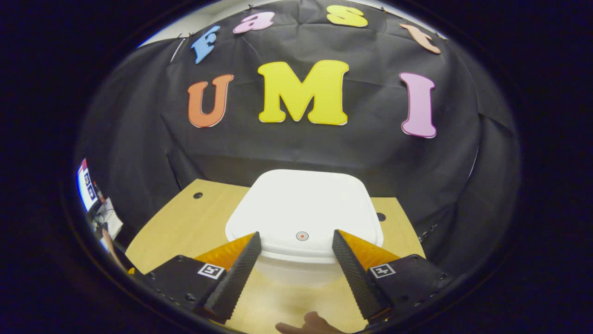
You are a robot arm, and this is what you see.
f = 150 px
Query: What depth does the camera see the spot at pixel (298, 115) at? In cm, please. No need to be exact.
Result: Around 53 centimetres.
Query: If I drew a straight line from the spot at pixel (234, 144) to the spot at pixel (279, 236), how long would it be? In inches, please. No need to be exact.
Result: Roughly 23 inches.
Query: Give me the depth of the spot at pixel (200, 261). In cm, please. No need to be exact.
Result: Estimated at 7 centimetres.
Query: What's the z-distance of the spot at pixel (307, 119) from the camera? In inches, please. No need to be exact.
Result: About 21 inches from the camera.
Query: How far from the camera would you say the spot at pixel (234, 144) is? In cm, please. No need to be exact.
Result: It's about 63 centimetres away.
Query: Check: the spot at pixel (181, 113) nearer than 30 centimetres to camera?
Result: nope
